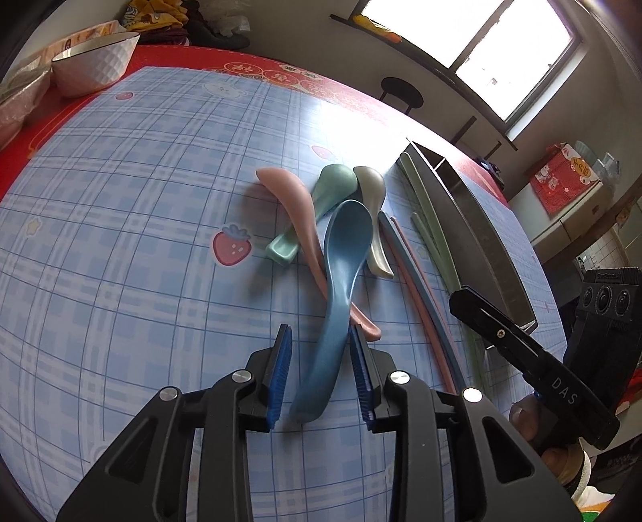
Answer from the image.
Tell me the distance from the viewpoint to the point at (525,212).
Around 1.374 metres
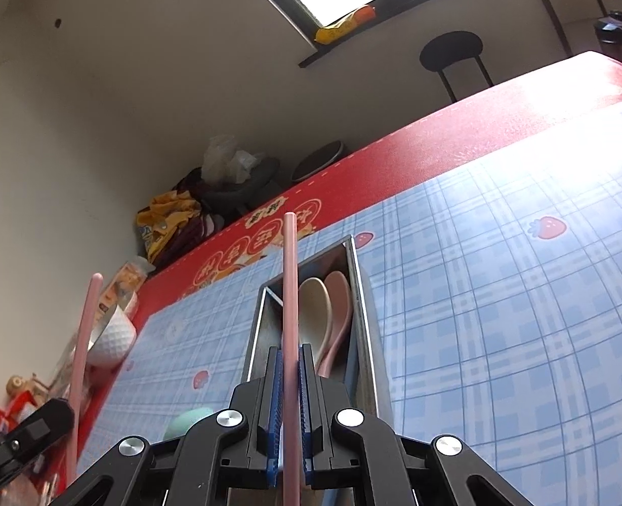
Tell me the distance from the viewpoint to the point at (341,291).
Around 0.229 metres
